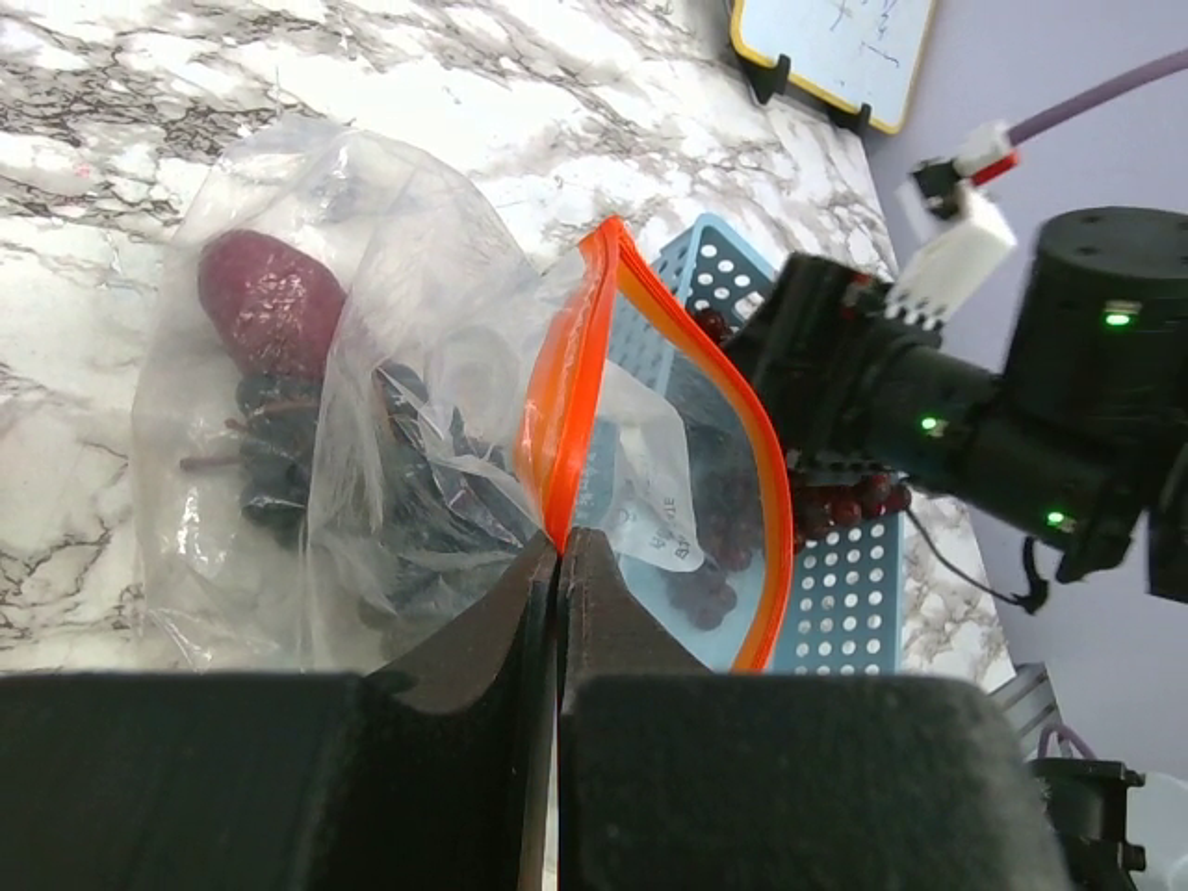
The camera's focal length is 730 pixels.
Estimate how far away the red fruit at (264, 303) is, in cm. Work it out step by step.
Actual span: about 5.1 cm
Endpoints: (245, 373), (282, 241)
Span in pixels = sqrt((282 - 245)^2 + (373 - 241)^2) = 137 px
Distance = focal length * actual span / span in pixels = 730 * 5.1 / 137 = 27.2 cm
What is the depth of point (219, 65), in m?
0.322
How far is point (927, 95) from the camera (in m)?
0.773
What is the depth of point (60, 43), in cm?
28.1
